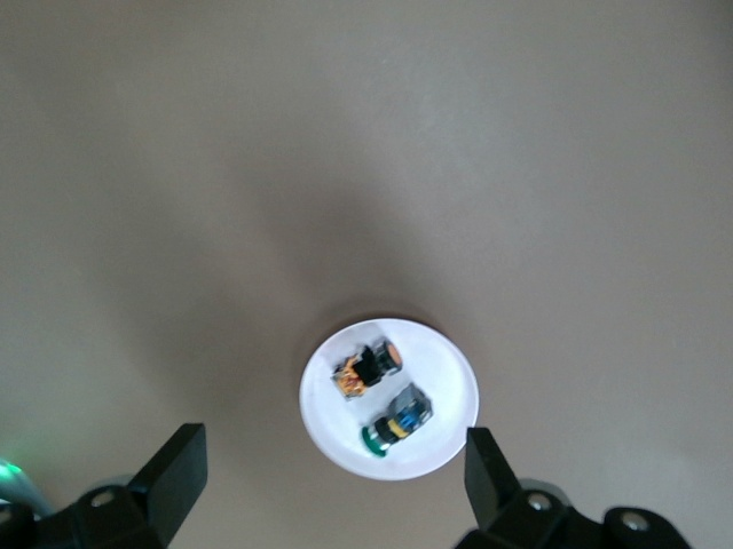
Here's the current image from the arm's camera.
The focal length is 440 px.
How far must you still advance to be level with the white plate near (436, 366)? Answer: 292 millimeters
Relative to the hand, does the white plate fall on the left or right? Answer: right
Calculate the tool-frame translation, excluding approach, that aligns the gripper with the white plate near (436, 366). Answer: right by 84 millimeters and down by 69 millimeters
